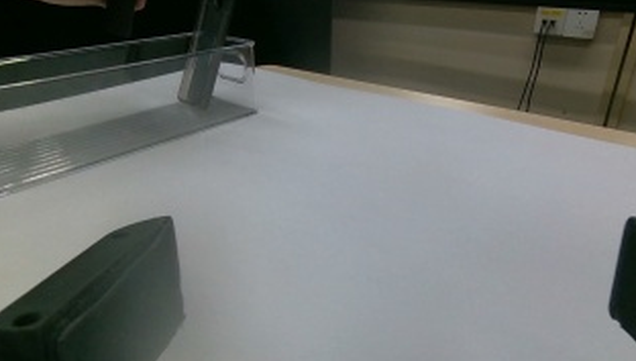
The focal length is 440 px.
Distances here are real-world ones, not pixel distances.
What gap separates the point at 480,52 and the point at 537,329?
1471 millimetres

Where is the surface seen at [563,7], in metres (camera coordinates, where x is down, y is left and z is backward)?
(-0.517, -0.731, -1.281)

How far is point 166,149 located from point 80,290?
35.6cm

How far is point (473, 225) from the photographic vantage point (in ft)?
0.885

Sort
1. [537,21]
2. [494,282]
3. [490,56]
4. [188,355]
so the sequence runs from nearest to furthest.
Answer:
1. [188,355]
2. [494,282]
3. [537,21]
4. [490,56]

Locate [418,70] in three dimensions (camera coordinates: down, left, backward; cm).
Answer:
(-40.9, -37.8, -164.4)

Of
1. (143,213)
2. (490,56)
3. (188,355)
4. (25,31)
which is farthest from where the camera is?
(490,56)

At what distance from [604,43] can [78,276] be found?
5.141ft

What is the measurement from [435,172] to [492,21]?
130.4cm

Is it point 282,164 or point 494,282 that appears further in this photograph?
point 282,164

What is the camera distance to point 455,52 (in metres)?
1.542

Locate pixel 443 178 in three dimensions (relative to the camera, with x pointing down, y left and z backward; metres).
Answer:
(-0.002, -0.095, -0.329)

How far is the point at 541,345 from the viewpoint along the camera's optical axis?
0.182 m

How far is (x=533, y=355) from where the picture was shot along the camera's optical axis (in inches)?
7.02

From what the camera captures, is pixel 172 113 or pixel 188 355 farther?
pixel 172 113

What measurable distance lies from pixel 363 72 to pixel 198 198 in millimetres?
1541

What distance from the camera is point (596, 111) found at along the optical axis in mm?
1366

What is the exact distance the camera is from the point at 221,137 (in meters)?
0.424

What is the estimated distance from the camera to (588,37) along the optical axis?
1282 mm

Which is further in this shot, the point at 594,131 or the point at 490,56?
the point at 490,56

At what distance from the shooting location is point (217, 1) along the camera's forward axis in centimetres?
45.7

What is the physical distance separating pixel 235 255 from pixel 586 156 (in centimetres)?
29.8

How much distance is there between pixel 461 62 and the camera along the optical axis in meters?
1.545
